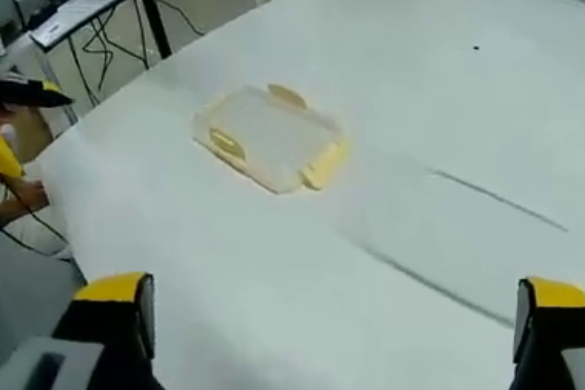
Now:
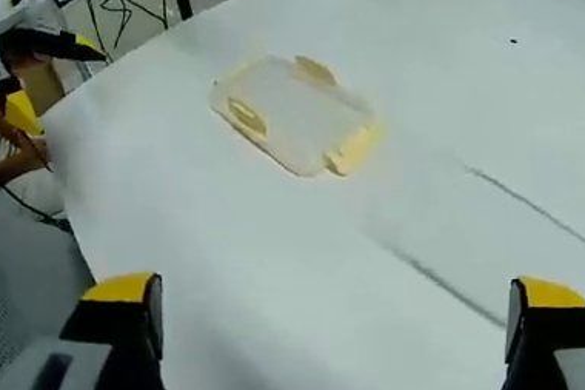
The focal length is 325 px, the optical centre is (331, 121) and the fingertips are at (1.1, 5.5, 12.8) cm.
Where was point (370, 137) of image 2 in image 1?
[341, 152]
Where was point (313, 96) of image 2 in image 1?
[287, 119]
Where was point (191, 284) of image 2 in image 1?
[179, 309]
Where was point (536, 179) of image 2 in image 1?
[505, 175]
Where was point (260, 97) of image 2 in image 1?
[238, 125]
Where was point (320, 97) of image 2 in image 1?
[294, 120]
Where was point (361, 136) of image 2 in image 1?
[331, 152]
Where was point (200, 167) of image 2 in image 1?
[187, 194]
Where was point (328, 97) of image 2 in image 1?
[301, 120]
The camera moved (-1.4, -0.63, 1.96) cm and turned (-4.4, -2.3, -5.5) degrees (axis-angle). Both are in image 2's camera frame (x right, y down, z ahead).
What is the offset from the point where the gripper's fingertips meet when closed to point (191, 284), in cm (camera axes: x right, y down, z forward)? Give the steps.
Match in image 1: (179, 309)
Lens distortion: too large to triangulate
Estimated depth ≈ 20.6 cm
Right of the camera ≈ -10.5 cm
Down from the camera ≈ 12.2 cm
From the fingertips = (right, down, depth) - fingertips = (-10.5, 12.2, 20.6) - (1.1, 5.5, 12.8) = (-11.6, 6.7, 7.8) cm
Is that point where the fingertips would close? no
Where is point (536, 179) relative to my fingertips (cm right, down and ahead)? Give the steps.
Match in image 1: (505, 175)
Lens distortion: too large to triangulate
Estimated depth ≈ 26.0 cm
Right of the camera ≈ 19.4 cm
Down from the camera ≈ 5.4 cm
From the fingertips = (right, down, depth) - fingertips = (19.4, 5.4, 26.0) - (1.1, 5.5, 12.8) = (18.3, -0.1, 13.2) cm
Is that point where the fingertips would close? no
